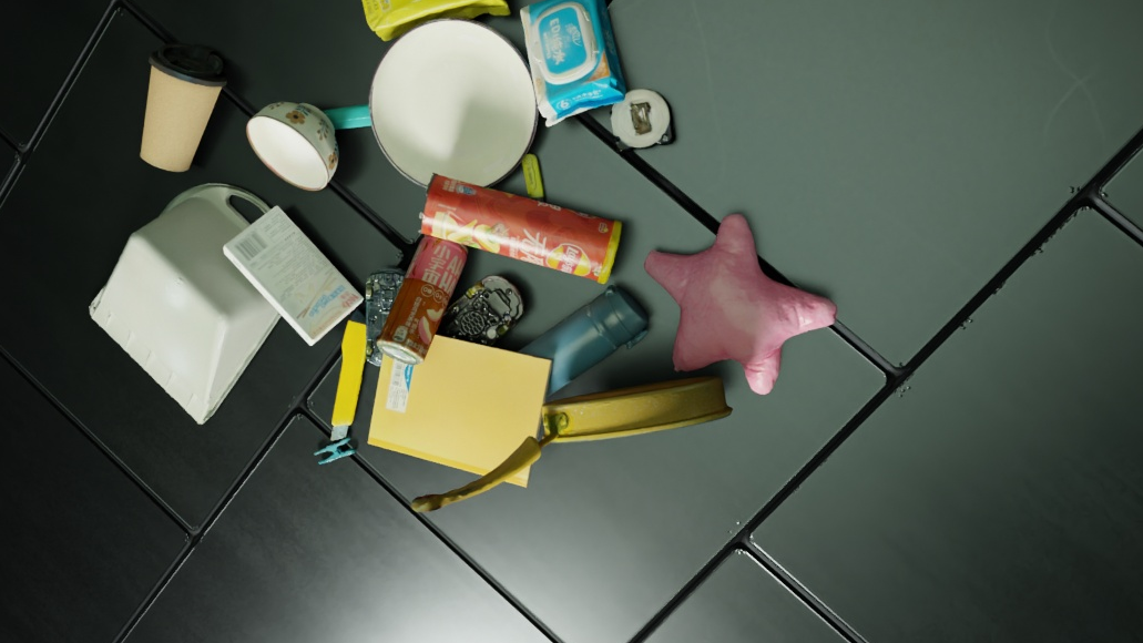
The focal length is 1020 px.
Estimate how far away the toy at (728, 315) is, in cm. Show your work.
Opposite edges: (646, 257), (775, 383)
Actual span parallel to the image plane ≈ 19.2 cm
Span in the image = √((775 - 646)² + (383 - 257)²) = 180 px
Distance = focal length · actual span / span in the image = 1020 · 19.2 / 180 = 108.8 cm
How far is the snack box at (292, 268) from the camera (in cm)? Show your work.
Opposite edges: (248, 225), (339, 323)
Actual span parallel to the image plane ≈ 15.9 cm
Span in the image = √((339 - 248)² + (323 - 225)²) = 134 px
Distance = focal length · actual span / span in the image = 1020 · 15.9 / 134 = 121.0 cm
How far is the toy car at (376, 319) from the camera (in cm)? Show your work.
Opposite edges: (394, 268), (369, 363)
Actual span parallel to the image plane ≈ 11.7 cm
Span in the image = √((394 - 369)² + (363 - 268)²) = 98 px
Distance = focal length · actual span / span in the image = 1020 · 11.7 / 98 = 121.8 cm
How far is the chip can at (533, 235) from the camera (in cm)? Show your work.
Opposite edges: (425, 203), (616, 253)
Actual span parallel to the image plane ≈ 21.7 cm
Span in the image = √((616 - 425)² + (253 - 203)²) = 197 px
Distance = focal length · actual span / span in the image = 1020 · 21.7 / 197 = 112.4 cm
